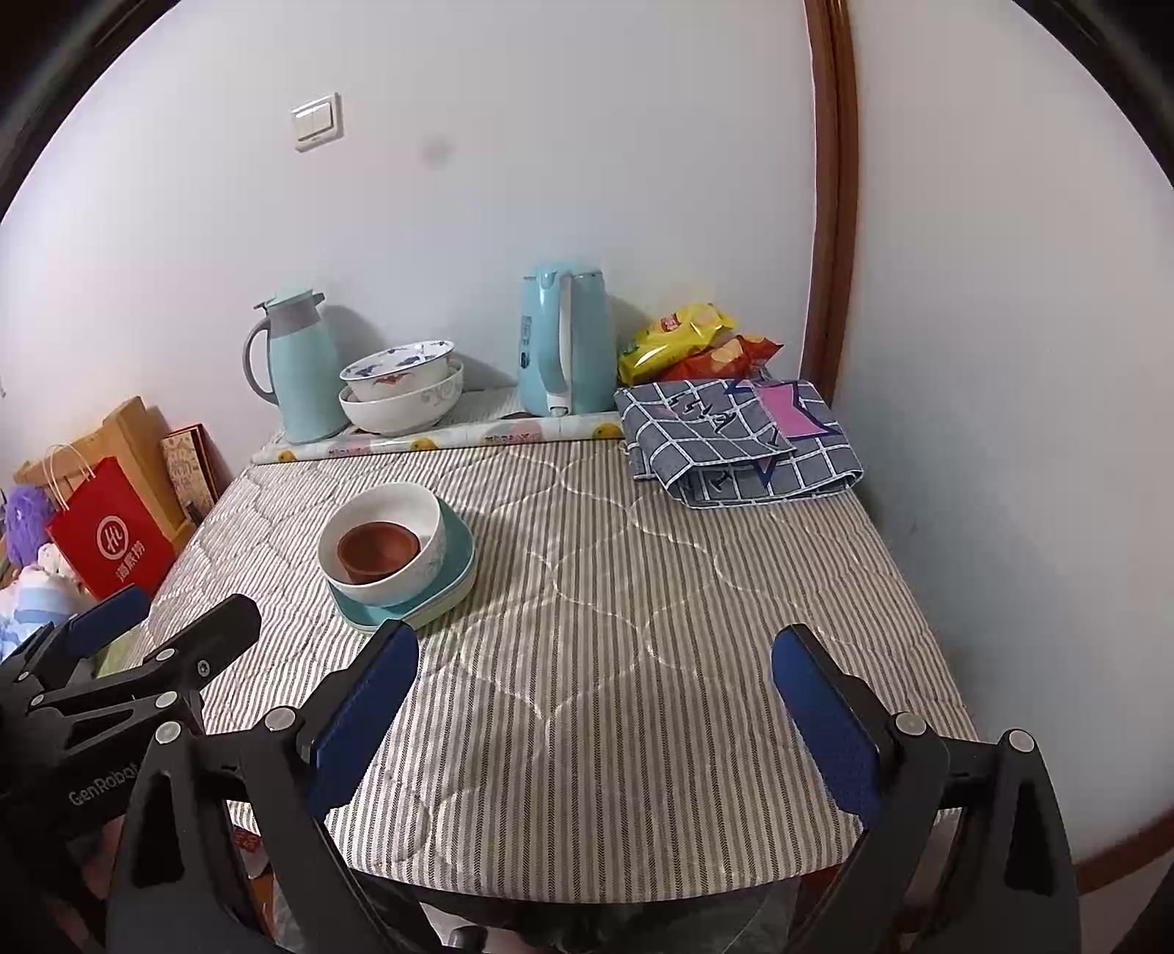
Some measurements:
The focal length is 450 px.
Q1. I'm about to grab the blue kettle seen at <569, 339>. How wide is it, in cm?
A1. Something like 12.9 cm.

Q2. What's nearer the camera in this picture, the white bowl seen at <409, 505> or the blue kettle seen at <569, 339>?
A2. The white bowl.

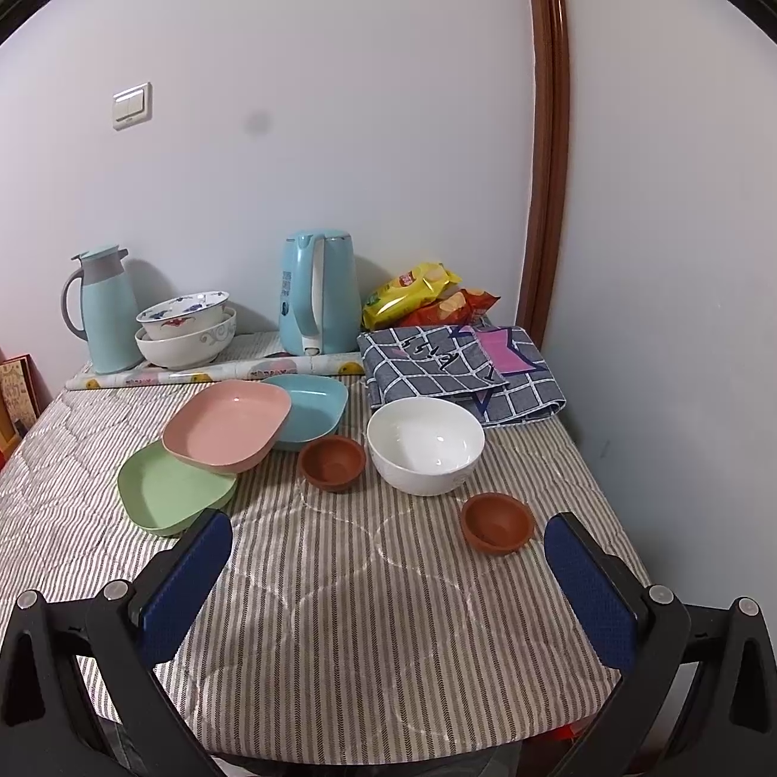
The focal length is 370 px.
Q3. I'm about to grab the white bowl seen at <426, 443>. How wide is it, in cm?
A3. Something like 11.9 cm.

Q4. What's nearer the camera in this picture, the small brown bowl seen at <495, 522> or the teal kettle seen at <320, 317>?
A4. The small brown bowl.

